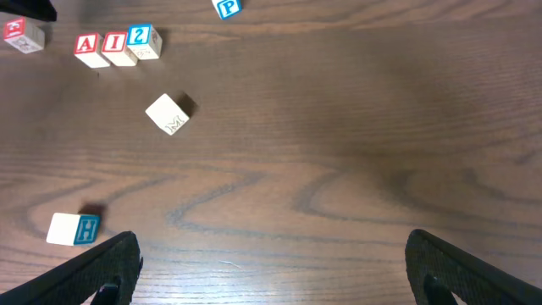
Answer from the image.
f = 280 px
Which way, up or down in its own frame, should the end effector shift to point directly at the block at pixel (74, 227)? down
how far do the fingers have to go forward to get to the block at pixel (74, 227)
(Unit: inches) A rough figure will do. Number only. 6
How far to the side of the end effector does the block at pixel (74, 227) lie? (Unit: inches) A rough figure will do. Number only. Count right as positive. -8
